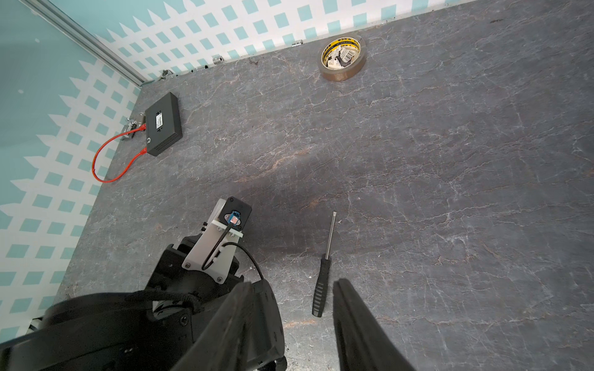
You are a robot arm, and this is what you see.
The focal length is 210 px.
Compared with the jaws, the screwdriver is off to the right.
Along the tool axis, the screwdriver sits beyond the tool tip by 0.147 meters.
